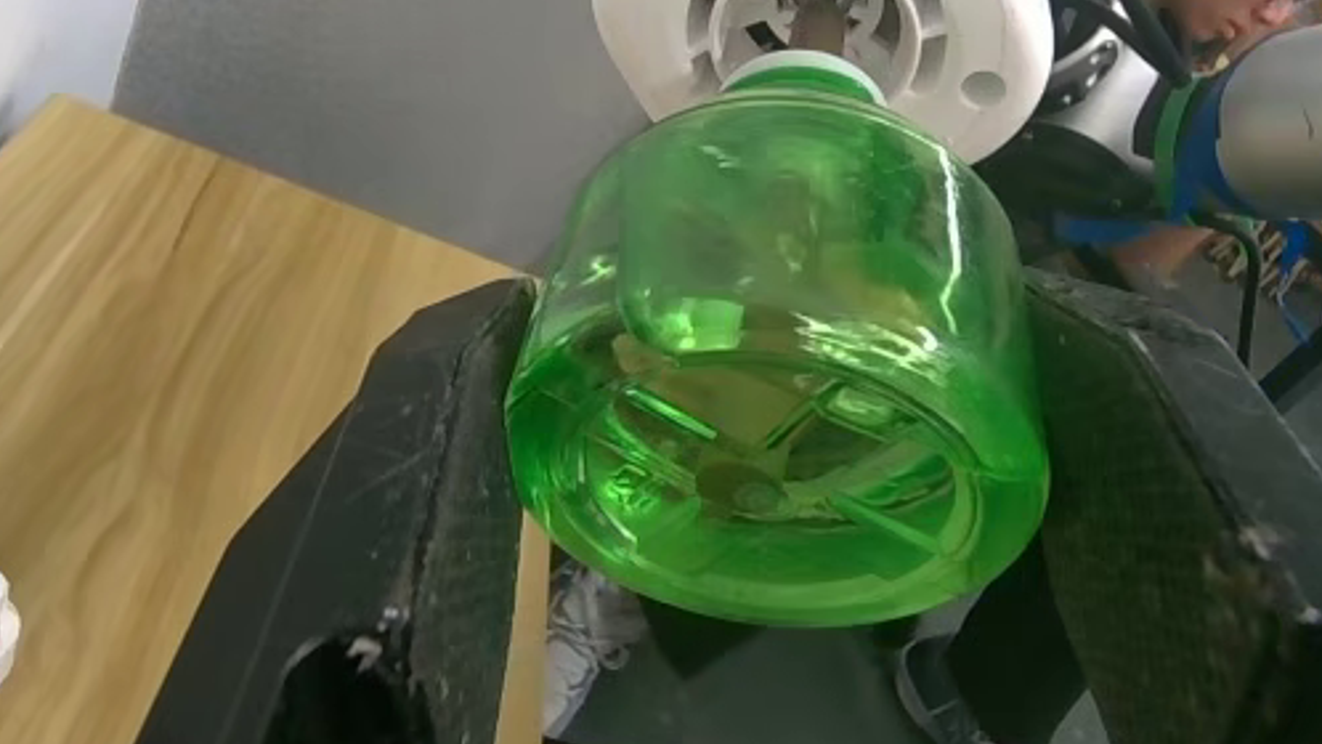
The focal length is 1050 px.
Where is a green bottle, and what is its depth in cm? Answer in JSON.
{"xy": [773, 421], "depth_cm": 8.4}
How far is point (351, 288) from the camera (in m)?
0.514
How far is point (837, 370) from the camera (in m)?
0.077
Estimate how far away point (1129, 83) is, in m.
0.350
